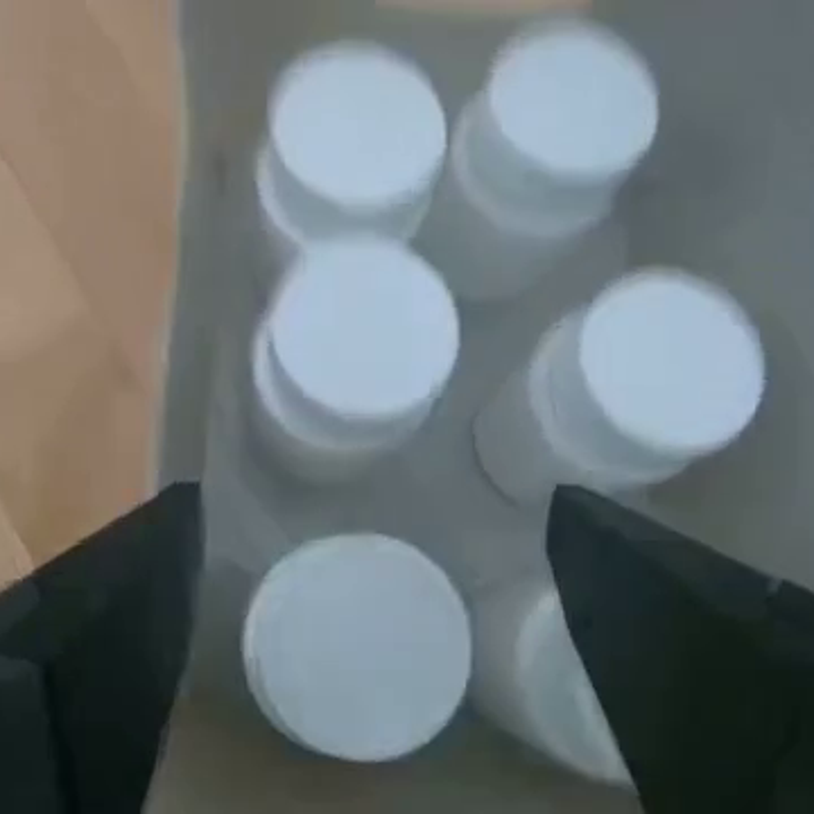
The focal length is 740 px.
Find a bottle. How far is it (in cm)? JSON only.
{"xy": [557, 125], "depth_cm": 15.6}
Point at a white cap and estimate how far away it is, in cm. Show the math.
Pixel: (356, 629)
Edges: (243, 647), (469, 647)
Size in pixels = 469 - 243 = 226 px
Real size ~ 3.9 cm
Distance = focal length * real size / size in pixels = 740 * 3.9 / 226 = 12.8 cm
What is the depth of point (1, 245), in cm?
21.3
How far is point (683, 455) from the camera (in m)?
0.139
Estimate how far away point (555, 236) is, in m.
0.179
